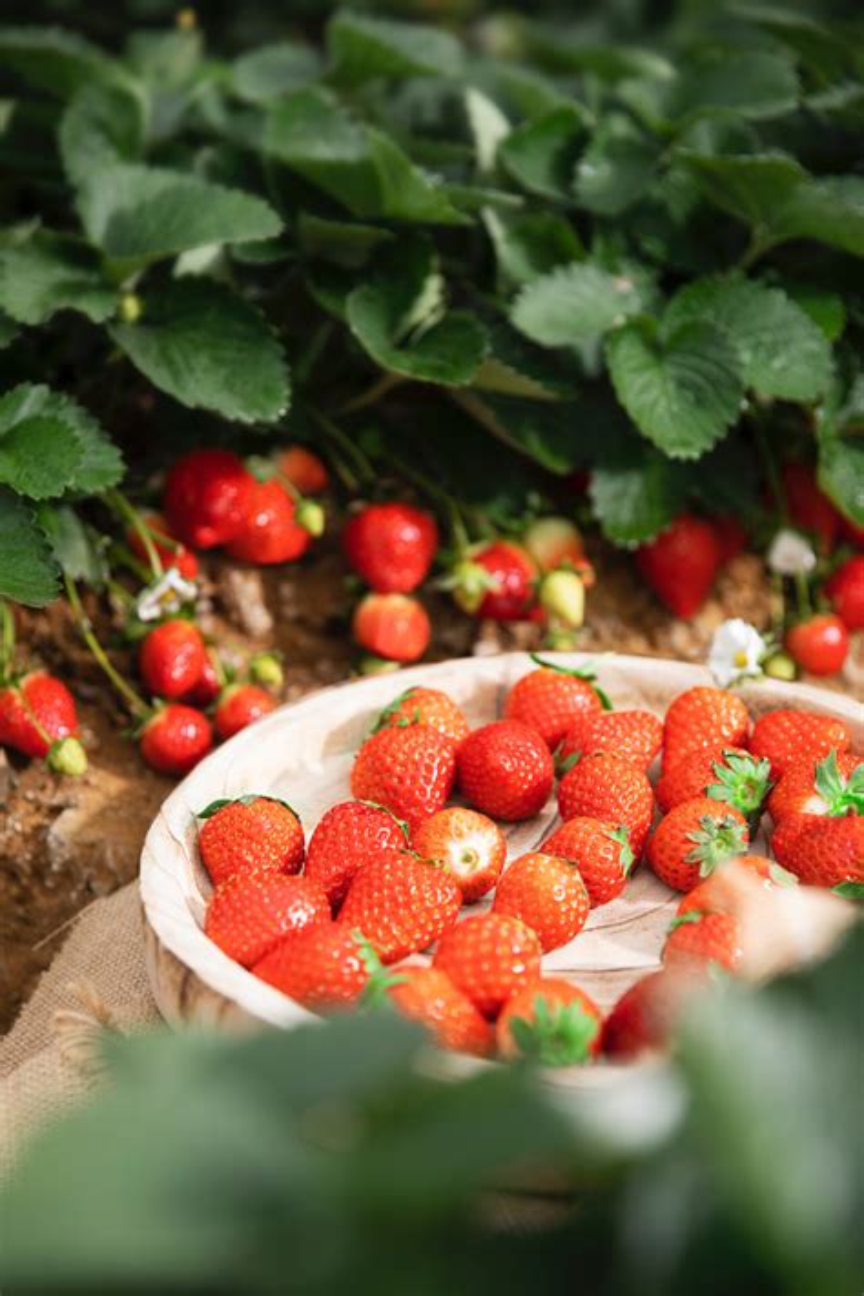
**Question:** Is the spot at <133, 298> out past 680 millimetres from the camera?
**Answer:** yes

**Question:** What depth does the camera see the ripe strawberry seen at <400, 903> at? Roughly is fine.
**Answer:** about 649 millimetres

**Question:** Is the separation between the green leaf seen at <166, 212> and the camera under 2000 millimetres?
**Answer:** yes

